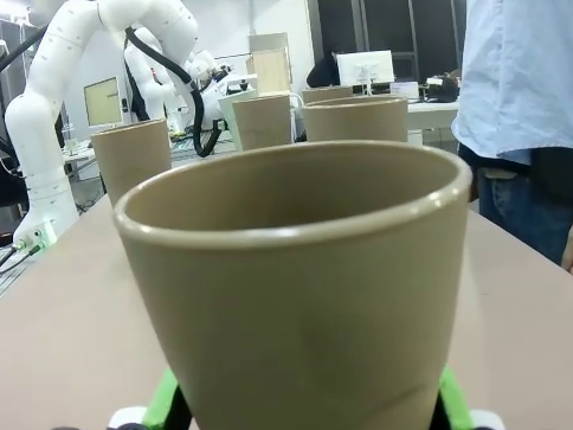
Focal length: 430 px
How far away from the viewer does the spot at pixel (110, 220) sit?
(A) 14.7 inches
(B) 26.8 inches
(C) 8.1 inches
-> B
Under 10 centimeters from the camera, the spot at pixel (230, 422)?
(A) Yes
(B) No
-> A
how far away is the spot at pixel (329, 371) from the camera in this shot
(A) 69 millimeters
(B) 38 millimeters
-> A
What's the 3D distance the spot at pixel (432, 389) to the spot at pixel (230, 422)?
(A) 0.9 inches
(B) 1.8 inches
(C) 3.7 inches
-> B
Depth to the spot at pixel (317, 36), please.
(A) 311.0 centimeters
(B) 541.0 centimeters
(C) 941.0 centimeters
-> B
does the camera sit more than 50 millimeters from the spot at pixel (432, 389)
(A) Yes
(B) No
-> A
